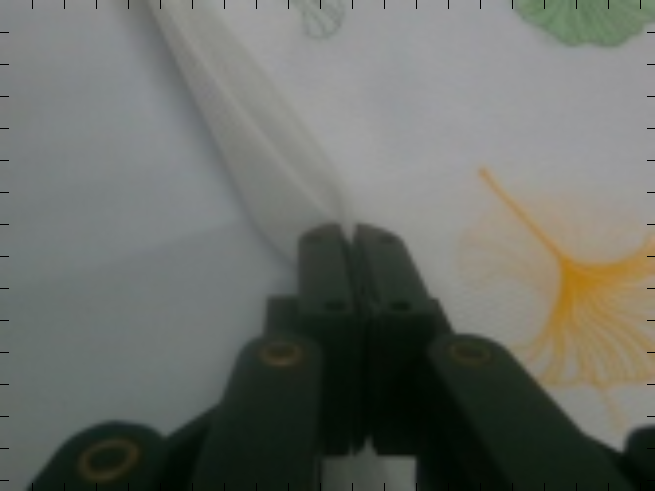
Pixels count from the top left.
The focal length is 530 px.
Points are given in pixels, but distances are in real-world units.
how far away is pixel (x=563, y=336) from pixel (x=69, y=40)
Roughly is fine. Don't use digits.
five inches

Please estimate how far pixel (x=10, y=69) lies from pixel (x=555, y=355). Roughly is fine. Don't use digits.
six inches

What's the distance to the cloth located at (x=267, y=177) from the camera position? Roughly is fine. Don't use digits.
five inches

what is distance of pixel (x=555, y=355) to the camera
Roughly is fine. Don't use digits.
five inches

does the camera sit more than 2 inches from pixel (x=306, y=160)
yes

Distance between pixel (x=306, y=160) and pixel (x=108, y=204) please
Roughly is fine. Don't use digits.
two inches

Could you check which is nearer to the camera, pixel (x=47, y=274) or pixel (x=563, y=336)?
pixel (x=47, y=274)

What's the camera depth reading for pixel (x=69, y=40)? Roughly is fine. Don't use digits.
five inches

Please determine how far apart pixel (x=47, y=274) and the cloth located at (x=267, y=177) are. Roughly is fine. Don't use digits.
two inches

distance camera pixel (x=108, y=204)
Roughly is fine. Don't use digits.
four inches

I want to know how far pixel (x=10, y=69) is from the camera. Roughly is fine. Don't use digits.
five inches

